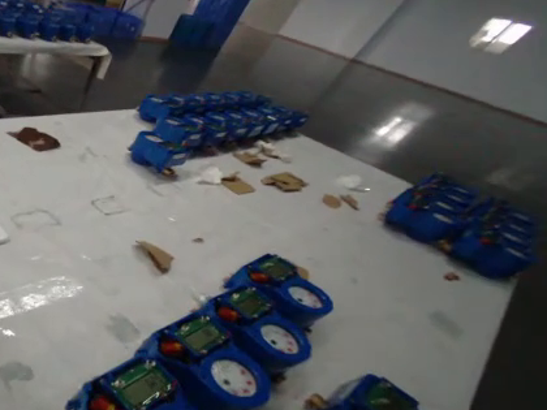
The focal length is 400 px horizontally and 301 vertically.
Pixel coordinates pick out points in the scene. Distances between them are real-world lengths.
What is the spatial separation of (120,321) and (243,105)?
129.4cm

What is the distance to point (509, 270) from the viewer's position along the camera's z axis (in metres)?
1.39

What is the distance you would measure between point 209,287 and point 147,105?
892 millimetres

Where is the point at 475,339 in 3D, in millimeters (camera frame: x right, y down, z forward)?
(367, 361, 1067)

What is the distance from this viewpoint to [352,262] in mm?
1096

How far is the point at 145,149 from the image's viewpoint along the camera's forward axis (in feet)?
3.31

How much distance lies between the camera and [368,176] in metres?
1.76

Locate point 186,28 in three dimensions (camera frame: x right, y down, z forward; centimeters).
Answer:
(-153.7, -448.8, 787.2)

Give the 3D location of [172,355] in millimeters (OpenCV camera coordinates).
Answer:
(-106, 233, 464)

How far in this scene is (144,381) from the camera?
16.31 inches

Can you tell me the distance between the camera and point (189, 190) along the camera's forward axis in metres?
1.05

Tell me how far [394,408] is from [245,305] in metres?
0.21

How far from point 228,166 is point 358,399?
0.86 metres

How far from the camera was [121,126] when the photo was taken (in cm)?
124.3

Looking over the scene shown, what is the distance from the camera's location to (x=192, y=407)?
42.6cm

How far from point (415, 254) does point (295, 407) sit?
78.3cm

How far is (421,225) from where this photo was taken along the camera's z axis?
4.429ft
